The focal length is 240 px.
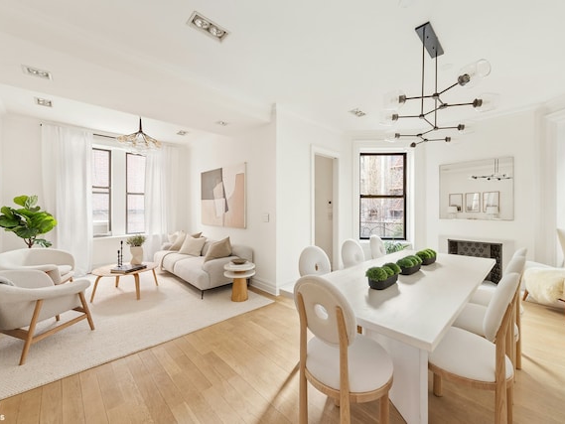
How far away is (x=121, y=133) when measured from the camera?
204 inches

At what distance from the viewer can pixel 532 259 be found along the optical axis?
332cm

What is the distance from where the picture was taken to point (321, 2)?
171cm

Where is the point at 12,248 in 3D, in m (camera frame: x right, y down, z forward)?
(-4.35, 0.60, 4.14)

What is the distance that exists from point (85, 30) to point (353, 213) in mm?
4404

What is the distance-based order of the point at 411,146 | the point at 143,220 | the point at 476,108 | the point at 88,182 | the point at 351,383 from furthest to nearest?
1. the point at 143,220
2. the point at 88,182
3. the point at 411,146
4. the point at 476,108
5. the point at 351,383

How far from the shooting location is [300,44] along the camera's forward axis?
2.16 m

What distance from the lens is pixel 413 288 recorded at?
165 cm

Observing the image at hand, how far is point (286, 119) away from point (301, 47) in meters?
1.51

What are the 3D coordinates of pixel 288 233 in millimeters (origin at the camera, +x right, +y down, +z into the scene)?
(104, 340, 3784)

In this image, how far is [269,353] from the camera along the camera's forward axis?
2174mm

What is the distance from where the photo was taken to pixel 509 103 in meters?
3.31

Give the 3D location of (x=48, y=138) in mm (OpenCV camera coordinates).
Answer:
(-4029, -1267, 4395)

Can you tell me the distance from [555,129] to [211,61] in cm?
445

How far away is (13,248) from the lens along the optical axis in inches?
163

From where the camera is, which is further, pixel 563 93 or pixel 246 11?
pixel 563 93

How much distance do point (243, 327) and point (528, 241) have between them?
4.12 meters

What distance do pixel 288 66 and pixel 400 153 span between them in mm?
3341

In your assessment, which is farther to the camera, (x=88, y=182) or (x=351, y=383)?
(x=88, y=182)

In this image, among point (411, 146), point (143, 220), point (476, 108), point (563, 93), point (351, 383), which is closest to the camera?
point (351, 383)

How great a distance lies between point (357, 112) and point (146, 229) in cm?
496

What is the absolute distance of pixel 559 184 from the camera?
3121 millimetres
